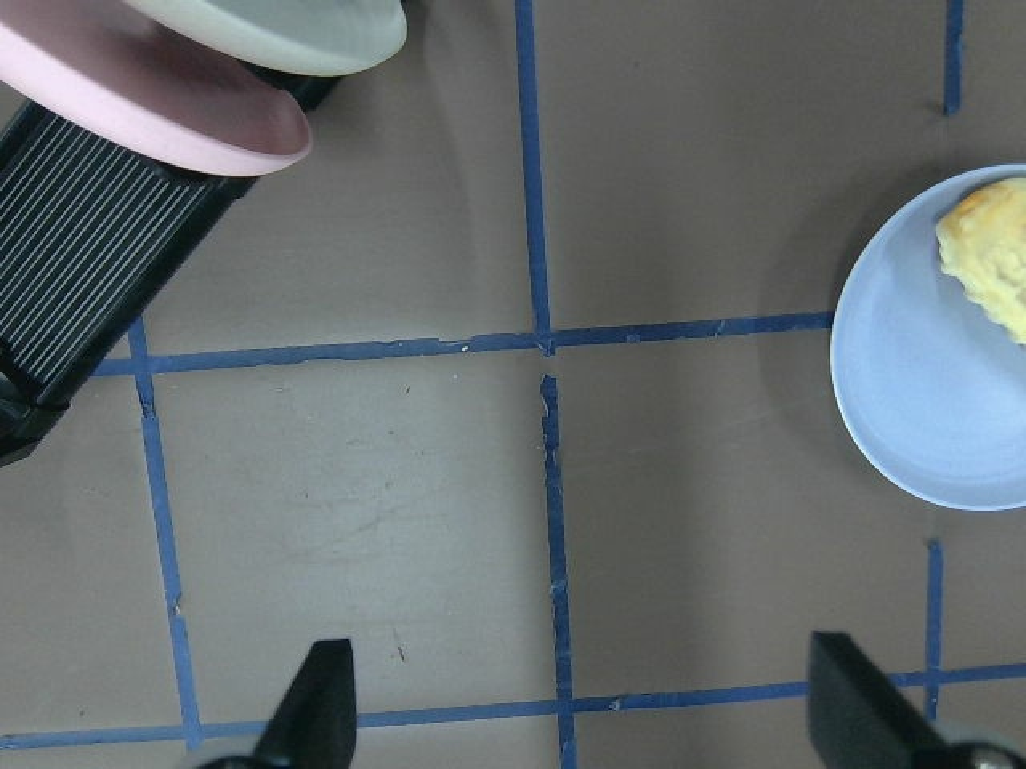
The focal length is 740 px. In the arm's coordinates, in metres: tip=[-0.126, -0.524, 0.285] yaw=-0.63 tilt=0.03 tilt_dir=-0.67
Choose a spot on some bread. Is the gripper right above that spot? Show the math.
Bread: pixel (981, 236)
Where the gripper would land: (526, 427)
Error right in the image ≈ 0.246 m
Error up in the image ≈ 0.106 m
Image right, in the arm's axes = (cos(yaw), sin(yaw)) = (cos(-0.63), sin(-0.63)) = (0.808, -0.589)
Image up, in the arm's axes = (-sin(yaw), cos(yaw)) = (0.589, 0.808)
Move = error right × image right + error up × image up = 0.246 × (0.808, -0.589) + 0.106 × (0.589, 0.808) = (0.261, -0.059) m
Goal = tip + move = (-0.126, -0.524) + (0.261, -0.059) = (0.135, -0.583) m
Distance to move = √(0.261² + (-0.059)²) = 0.268 m
Lined up (within 0.02 m)? 0.268 ≥ 0.02, so no
